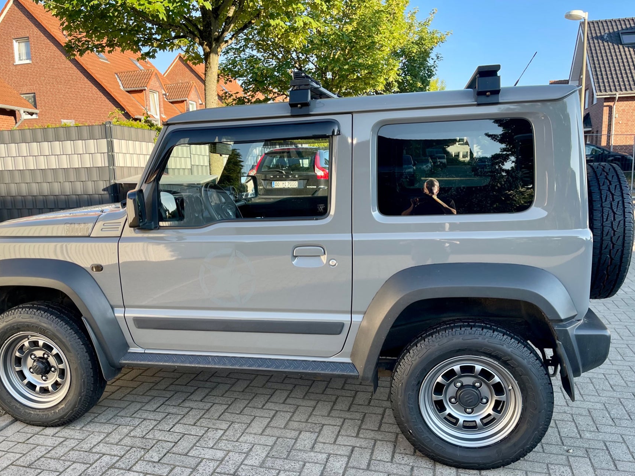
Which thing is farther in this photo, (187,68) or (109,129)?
(187,68)

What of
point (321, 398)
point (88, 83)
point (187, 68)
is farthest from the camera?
point (187, 68)

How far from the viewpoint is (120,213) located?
3297 mm

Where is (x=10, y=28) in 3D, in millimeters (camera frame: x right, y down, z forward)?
(-15412, -10495, 24890)

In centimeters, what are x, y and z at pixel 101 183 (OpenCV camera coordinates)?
(-298, -76, 689)

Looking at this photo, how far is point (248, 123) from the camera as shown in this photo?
307cm

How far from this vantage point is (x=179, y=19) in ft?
23.0

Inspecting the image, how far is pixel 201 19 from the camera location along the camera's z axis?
7.56 meters

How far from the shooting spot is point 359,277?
116 inches

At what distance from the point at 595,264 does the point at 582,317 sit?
1.08ft

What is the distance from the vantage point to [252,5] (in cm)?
726

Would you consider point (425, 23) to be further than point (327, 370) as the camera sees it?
Yes

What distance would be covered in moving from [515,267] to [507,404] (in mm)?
807

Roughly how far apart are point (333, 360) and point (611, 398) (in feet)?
7.25

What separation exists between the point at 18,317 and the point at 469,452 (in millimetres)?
3004

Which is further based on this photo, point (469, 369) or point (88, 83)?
point (88, 83)

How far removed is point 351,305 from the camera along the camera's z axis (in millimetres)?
2980

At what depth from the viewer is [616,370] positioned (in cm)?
425

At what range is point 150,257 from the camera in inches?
125

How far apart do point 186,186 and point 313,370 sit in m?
1.42

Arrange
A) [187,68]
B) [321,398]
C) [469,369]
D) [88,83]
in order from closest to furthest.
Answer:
[469,369] < [321,398] < [88,83] < [187,68]

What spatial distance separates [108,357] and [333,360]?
1.50 meters

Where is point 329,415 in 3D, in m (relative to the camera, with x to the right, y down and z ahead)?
(0.08, 1.26, 3.57)
